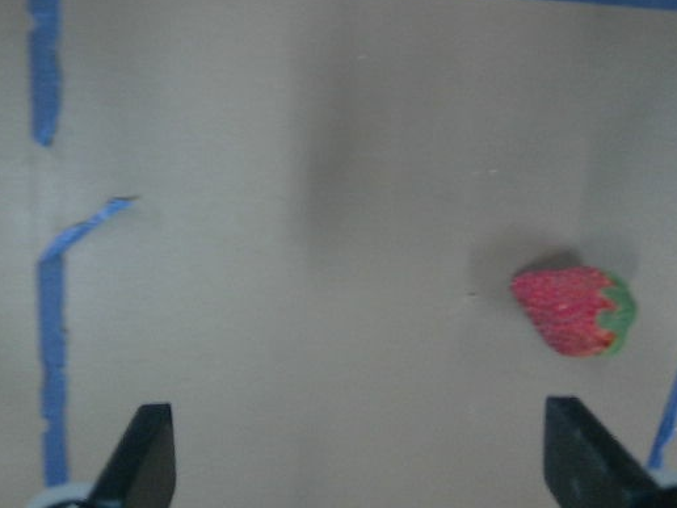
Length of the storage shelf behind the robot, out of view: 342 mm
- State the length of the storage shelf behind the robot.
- The storage shelf is 342 mm long.
- Teleop check: in the wrist view, should I jog up or down to line up with the berry seen at (572, 309), and how far? (Unit: cm) Return JSON. Positive means up.
- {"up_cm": 1.7}
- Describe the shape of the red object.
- It is roughly cone-shaped, with a rounded, wider end at the green top.
- sideways move needed to align with the berry seen at (572, 309)? (Unit: cm) Return JSON. Use signs: + is right.
- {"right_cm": 7.3}
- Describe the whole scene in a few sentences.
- A red strawberry with a green top lies on a plain greyish surface, towards the right. Strips of blue tape mark the left side, the top right corner and the right edge. Two dark gripper fingers reach in from the bottom corners.
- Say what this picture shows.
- The picture shows a strawberry on a greyish surface with blue tape around it, seen between two dark gripper fingers.
